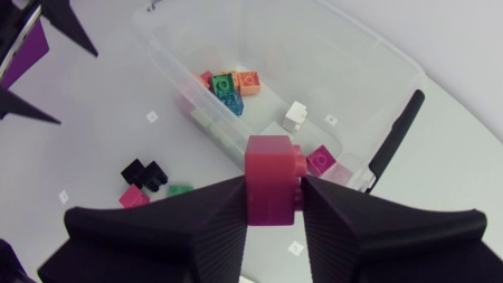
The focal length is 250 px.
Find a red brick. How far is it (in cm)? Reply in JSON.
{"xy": [271, 181], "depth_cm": 9.7}
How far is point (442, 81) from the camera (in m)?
0.498
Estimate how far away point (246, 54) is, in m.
0.404
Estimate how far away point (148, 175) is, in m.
0.279
